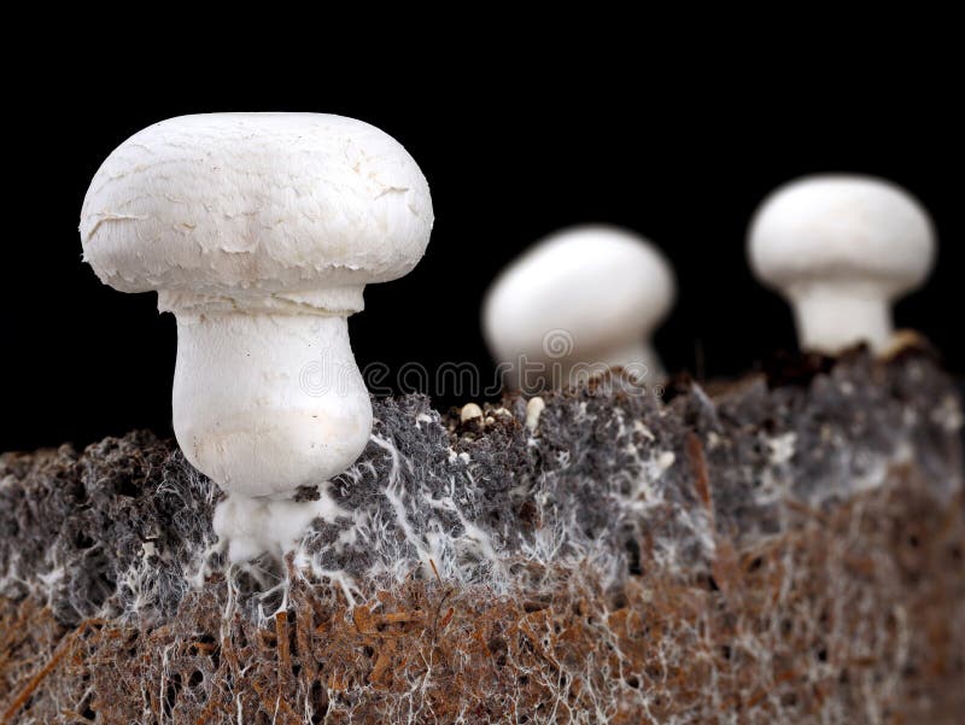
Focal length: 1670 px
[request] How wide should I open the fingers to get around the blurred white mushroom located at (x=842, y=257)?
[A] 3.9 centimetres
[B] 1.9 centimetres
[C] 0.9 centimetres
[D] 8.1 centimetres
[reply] A
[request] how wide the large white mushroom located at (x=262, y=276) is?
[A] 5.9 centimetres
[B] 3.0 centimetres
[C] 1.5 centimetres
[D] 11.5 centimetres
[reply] A
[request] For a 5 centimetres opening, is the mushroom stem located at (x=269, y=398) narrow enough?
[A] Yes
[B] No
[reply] A
